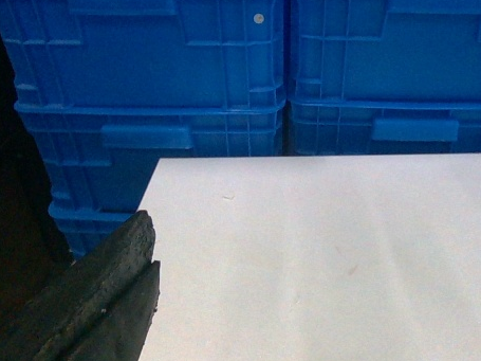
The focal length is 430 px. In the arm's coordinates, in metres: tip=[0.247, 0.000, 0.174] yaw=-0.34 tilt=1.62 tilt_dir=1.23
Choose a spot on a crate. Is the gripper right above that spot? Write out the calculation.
Crate: pixel (134, 19)
Where the gripper would land: below the picture
Error right in the picture: about -0.166 m
Error up in the picture: about 0.358 m
Picture right, in the arm's axes = (cos(yaw), sin(yaw)) = (cos(-0.34), sin(-0.34)) = (0.943, -0.333)
Picture up, in the arm's axes = (-sin(yaw), cos(yaw)) = (0.333, 0.943)
Move = error right * picture right + error up * picture up = -0.166 * (0.943, -0.333) + 0.358 * (0.333, 0.943) = (-0.037, 0.393) m
Goal = tip + move = (0.247, 0.000) + (-0.037, 0.393) = (0.210, 0.393) m
Length of the move = sqrt((-0.037)^2 + 0.393^2) = 0.395 m
Lined up (within 0.02 m)? 0.395 >= 0.02, so no
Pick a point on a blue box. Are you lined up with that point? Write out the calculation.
Blue box: pixel (322, 128)
Where the gripper would land: below the picture
Error right in the picture: about 0.030 m
Error up in the picture: about 0.395 m
Picture right, in the arm's axes = (cos(yaw), sin(yaw)) = (cos(-0.34), sin(-0.34)) = (0.943, -0.333)
Picture up, in the arm's axes = (-sin(yaw), cos(yaw)) = (0.333, 0.943)
Move = error right * picture right + error up * picture up = 0.030 * (0.943, -0.333) + 0.395 * (0.333, 0.943) = (0.160, 0.362) m
Goal = tip + move = (0.247, 0.000) + (0.160, 0.362) = (0.407, 0.362) m
Length of the move = sqrt(0.160^2 + 0.362^2) = 0.396 m
Lined up (within 0.02 m)? 0.396 >= 0.02, so no
